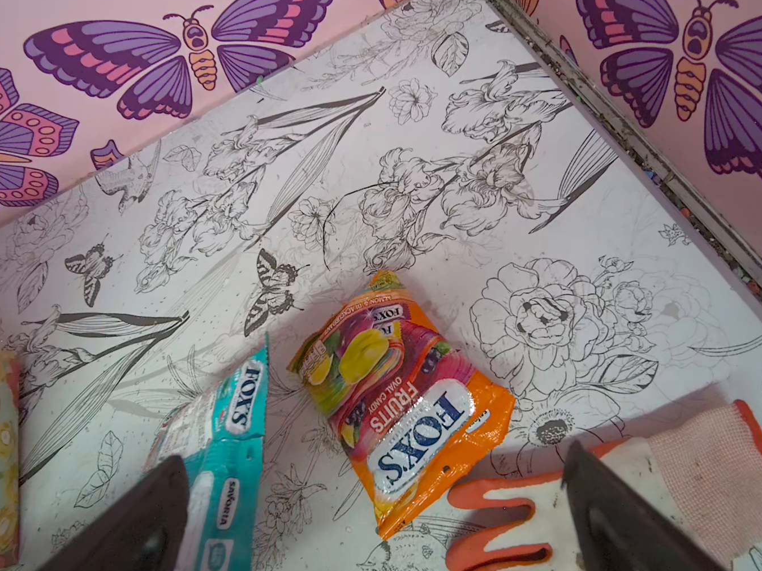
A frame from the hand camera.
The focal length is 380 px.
### sideways move needed to align with the orange glove at (666, 492)?
right: 18.6 cm

### Please estimate the fingertips' distance from the orange candy bag at (407, 398).
19.9 cm

### Tool tip moves 4 cm along its heading. Still short of the orange glove at (666, 492) afterwards?
yes

### For the orange glove at (666, 492), give the up-or-down offset from the gripper's boresight in the wrist image.
down: 14.5 cm

